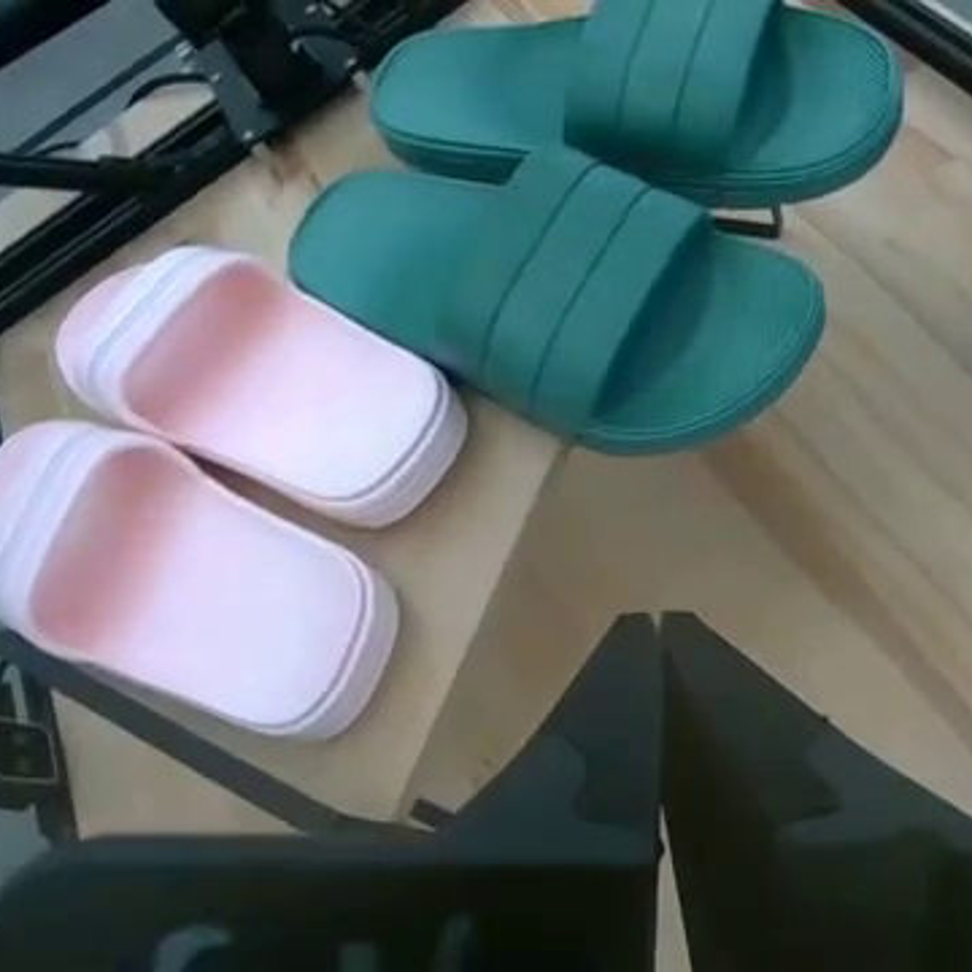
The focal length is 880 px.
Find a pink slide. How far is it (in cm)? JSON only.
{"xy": [144, 571], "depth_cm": 37.1}
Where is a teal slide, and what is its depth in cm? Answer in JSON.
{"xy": [733, 95], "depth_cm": 35.2}
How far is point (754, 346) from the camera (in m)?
0.33
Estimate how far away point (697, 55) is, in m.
0.36
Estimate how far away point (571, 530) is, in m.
0.52
